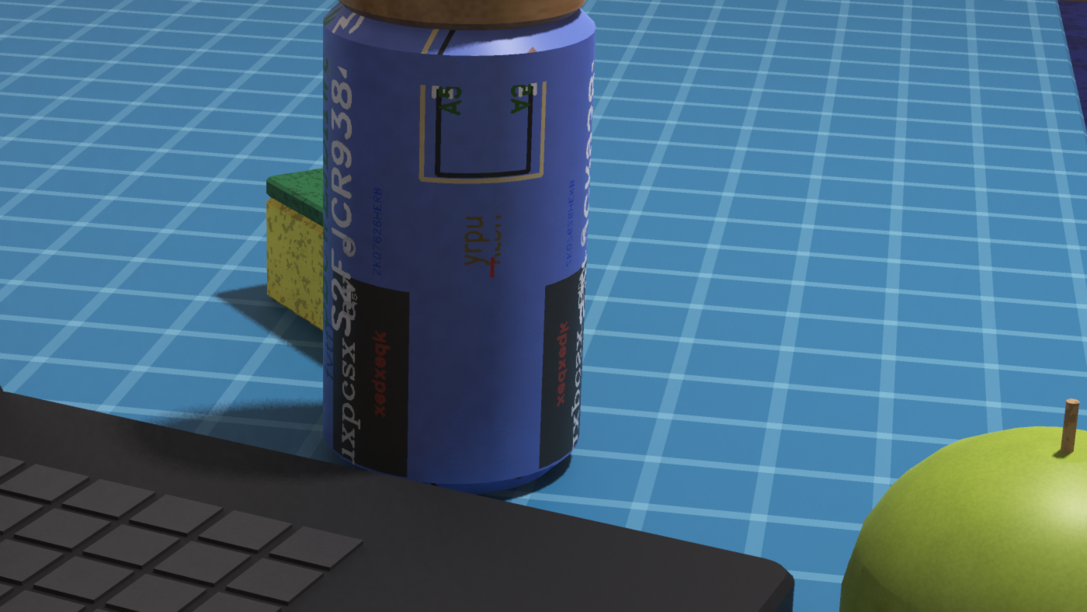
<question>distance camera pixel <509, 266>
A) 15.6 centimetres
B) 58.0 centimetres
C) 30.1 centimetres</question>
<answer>B) 58.0 centimetres</answer>
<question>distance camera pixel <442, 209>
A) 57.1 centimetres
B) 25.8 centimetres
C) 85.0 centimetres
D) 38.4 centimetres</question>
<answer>A) 57.1 centimetres</answer>
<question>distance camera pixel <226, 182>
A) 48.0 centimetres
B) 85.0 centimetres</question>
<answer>B) 85.0 centimetres</answer>
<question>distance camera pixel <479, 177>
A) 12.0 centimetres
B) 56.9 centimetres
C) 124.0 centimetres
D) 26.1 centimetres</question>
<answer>B) 56.9 centimetres</answer>
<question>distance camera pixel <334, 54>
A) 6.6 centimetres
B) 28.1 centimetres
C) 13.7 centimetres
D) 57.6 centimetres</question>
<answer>D) 57.6 centimetres</answer>
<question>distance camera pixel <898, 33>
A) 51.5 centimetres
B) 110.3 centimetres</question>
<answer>B) 110.3 centimetres</answer>
